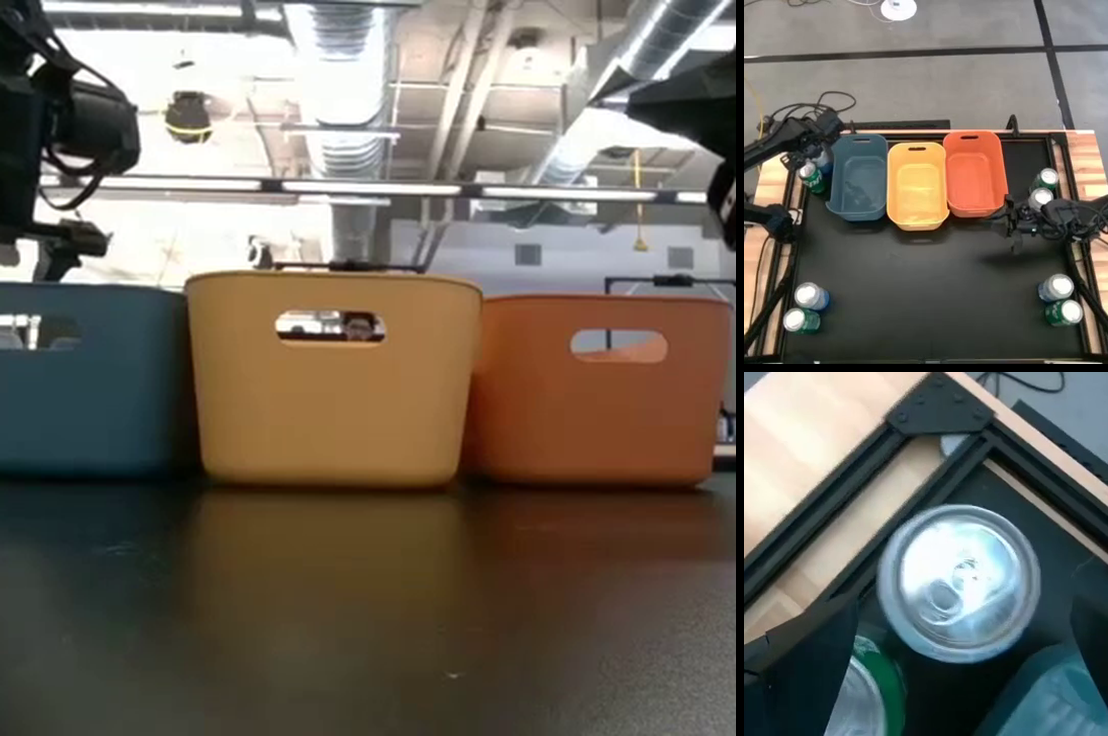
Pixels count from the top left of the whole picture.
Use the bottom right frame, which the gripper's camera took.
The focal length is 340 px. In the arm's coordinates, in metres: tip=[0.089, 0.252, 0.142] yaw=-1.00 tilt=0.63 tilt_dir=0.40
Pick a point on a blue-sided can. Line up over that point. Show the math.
Blue-sided can: at (959, 581)
Spot straight below the gripper: (953, 614)
Gap right in the picture ≈ 0.003 m
Gap up in the picture ≈ 0.012 m
Picture right, in the arm's axes = (cos(yaw), sin(yaw)) = (cos(-1.00), sin(-1.00)) = (0.540, -0.841)
Picture up, in the arm's axes = (-sin(yaw), cos(yaw)) = (0.841, 0.540)
Move = gap right × picture right + gap up × picture up = 0.003 × (0.540, -0.841) + 0.012 × (0.841, 0.540) = (0.012, 0.004) m
New position = tip + move = (0.089, 0.252) + (0.012, 0.004) = (0.101, 0.256) m
Distance to move = √(0.012² + 0.004²) = 0.013 m
Lined up before moving (within 0.02 m)? 0.013 < 0.02, so yes
